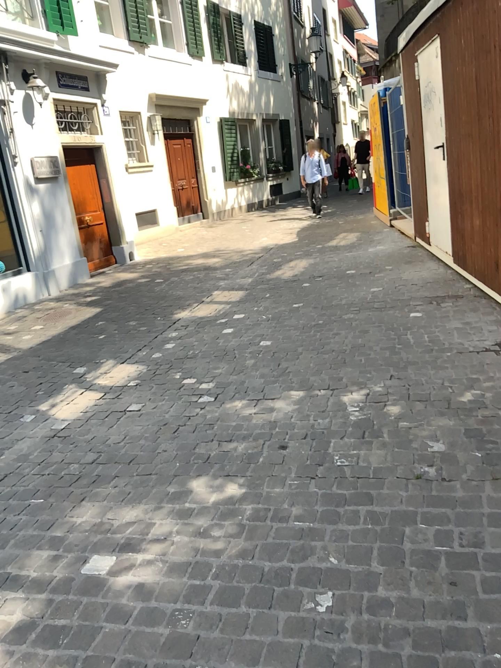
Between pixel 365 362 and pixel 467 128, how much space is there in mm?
2044

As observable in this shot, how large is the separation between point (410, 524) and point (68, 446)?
1950 millimetres

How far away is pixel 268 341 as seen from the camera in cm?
440

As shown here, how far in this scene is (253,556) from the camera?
201cm

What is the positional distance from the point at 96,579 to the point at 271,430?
1194 millimetres

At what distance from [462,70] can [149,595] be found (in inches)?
163

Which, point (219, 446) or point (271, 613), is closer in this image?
point (271, 613)

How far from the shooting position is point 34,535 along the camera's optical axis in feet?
7.74

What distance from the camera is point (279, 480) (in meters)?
2.46

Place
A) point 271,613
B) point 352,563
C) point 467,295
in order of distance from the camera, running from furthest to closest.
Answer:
point 467,295 > point 352,563 > point 271,613

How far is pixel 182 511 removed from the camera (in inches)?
92.4

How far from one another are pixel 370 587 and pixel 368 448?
880 millimetres

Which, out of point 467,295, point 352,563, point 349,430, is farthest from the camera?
point 467,295

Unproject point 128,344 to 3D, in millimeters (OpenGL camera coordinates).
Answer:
(-1085, -109, -4910)

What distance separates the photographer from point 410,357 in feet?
11.9

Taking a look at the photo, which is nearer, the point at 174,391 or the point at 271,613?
the point at 271,613

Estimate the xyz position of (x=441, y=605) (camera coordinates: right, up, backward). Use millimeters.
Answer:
(566, -816, -1671)

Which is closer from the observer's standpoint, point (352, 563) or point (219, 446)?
point (352, 563)

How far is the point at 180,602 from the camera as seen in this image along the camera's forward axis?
1.84m

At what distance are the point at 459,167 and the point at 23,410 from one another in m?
3.83

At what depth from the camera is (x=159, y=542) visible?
2164 mm

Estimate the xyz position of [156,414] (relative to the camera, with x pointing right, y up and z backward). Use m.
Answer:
(-0.57, -0.50, -3.38)

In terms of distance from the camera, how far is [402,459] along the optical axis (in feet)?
8.09
